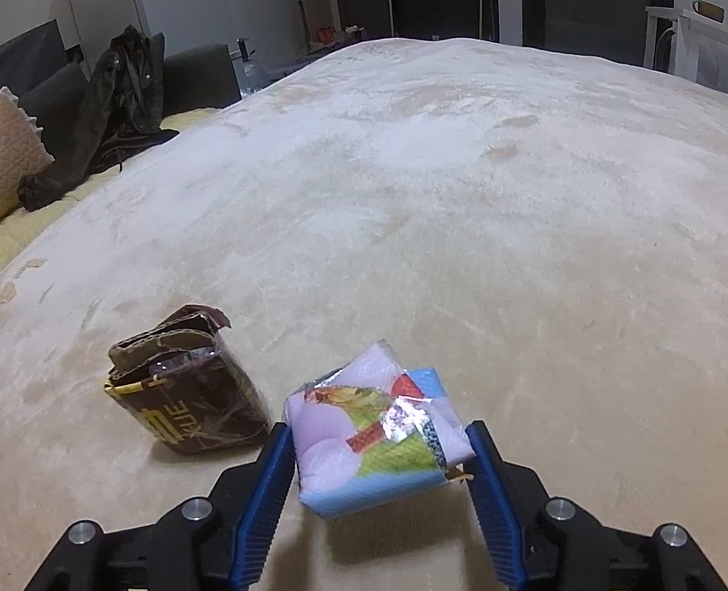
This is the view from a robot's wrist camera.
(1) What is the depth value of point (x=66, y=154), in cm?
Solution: It's 91.7 centimeters away.
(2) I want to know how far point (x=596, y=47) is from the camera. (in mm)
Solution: The depth is 1348 millimeters.
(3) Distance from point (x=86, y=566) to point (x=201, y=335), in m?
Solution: 0.093 meters
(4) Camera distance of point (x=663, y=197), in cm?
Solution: Around 26.0 centimeters.
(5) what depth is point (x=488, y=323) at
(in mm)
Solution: Depth: 190 millimeters.
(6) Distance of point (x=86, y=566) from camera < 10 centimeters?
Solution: Yes
